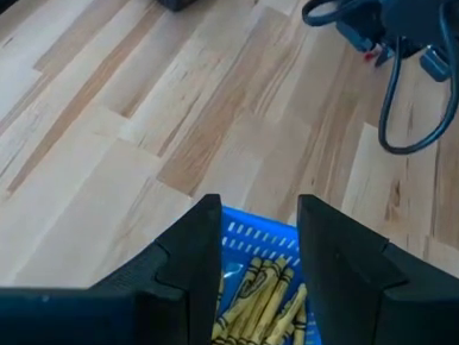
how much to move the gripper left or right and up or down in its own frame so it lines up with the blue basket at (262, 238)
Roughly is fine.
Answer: right by 2 centimeters, down by 12 centimeters
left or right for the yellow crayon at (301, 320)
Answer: right
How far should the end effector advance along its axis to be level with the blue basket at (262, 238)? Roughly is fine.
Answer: 17 centimeters
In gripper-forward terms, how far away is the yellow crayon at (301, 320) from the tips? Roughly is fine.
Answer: 14 centimeters
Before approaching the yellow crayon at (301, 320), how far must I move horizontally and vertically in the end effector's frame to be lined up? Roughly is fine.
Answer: right by 5 centimeters, down by 18 centimeters
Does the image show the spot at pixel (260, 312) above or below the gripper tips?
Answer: below
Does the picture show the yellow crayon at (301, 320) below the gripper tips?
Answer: yes
